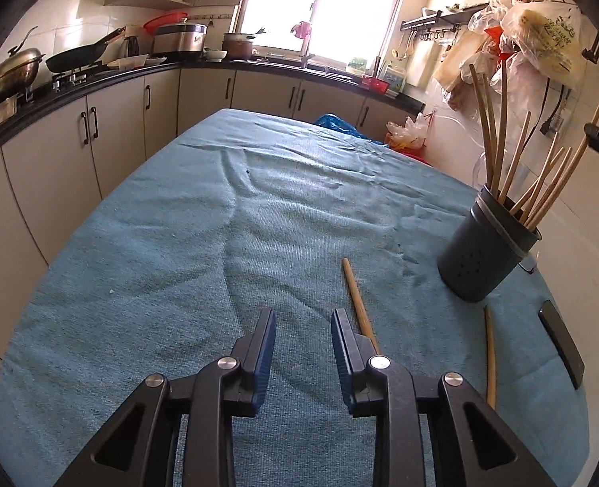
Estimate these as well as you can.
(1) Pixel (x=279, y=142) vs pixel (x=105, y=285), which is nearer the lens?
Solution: pixel (x=105, y=285)
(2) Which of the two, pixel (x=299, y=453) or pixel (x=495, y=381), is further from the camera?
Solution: pixel (x=495, y=381)
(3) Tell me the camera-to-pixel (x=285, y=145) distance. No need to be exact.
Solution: 36 cm
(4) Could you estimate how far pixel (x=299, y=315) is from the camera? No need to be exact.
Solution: 15 cm
